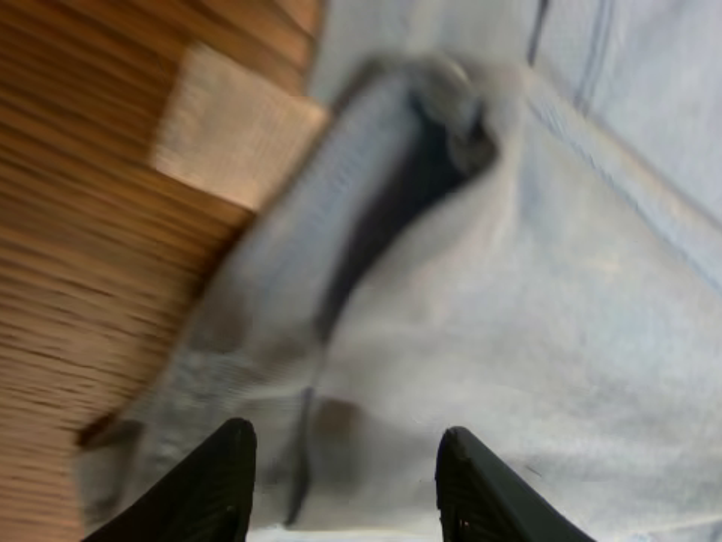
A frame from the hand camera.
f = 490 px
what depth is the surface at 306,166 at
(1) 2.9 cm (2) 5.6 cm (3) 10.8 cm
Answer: 3
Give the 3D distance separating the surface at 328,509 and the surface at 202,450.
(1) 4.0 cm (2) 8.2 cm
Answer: 2
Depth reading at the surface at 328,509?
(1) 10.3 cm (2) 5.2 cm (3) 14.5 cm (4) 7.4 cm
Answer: 3
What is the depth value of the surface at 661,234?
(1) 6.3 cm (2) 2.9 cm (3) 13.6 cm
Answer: 3
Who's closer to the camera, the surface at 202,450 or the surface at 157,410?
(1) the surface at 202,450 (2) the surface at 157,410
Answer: 1
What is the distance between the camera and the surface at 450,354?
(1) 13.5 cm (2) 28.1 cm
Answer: 1
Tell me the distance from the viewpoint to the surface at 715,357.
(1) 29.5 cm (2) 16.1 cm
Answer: 2
